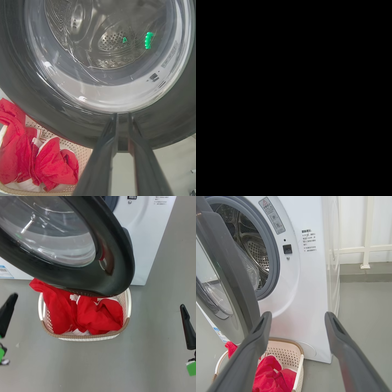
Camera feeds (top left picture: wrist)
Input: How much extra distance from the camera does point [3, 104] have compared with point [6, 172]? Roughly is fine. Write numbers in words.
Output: eleven centimetres
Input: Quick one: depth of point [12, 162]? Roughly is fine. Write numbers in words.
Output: forty-one centimetres
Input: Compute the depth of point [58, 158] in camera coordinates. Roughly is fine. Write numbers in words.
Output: forty-nine centimetres
